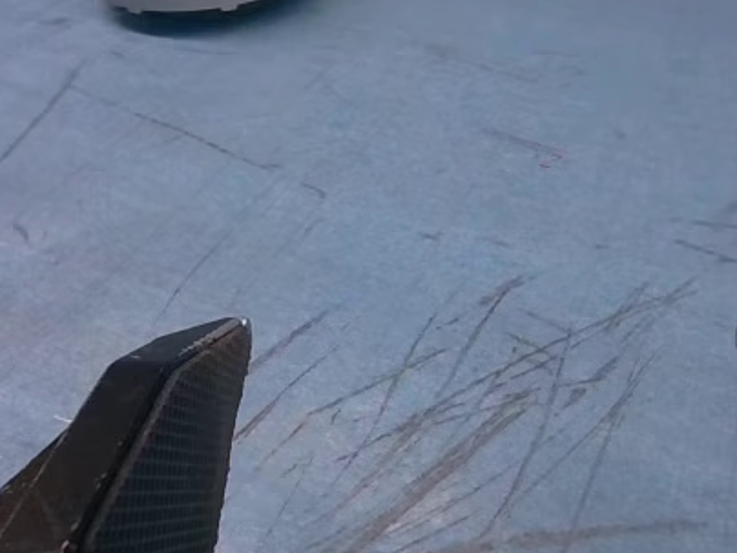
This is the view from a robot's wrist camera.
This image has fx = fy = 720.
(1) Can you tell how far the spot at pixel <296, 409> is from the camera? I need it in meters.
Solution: 0.156 meters
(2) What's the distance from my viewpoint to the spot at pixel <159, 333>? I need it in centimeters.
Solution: 17.4 centimeters
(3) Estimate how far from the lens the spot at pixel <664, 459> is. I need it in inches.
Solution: 5.5 inches
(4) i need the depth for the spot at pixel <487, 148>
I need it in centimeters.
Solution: 22.2 centimeters
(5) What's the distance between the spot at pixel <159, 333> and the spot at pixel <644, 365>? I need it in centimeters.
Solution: 11.2 centimeters
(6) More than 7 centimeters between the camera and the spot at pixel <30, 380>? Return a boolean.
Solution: True
